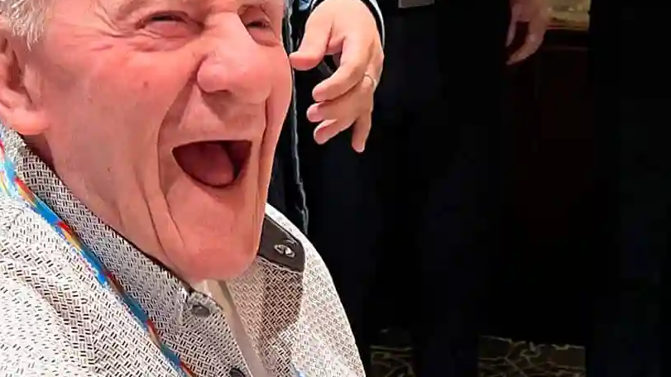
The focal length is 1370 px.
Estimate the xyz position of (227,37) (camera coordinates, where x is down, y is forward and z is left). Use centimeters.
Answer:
(-11, 103, 8)

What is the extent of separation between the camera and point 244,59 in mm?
1023

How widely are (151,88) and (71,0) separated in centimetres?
8

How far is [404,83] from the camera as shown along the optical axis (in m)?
2.62

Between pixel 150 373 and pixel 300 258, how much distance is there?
0.30m

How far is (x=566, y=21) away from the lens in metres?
3.22

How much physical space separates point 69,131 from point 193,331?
0.59ft

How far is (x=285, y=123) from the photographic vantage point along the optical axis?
175cm

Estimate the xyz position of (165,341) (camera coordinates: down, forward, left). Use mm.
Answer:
(115, 1056, 128)

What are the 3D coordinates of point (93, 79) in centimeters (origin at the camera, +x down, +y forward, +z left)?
(-8, 100, 17)

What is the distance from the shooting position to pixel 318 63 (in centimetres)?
161

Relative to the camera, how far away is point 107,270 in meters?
1.04

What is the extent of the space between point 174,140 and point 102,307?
14 centimetres

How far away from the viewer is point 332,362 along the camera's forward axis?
1.27m

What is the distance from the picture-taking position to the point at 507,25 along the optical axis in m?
2.84

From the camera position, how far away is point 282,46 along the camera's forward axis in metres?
1.12
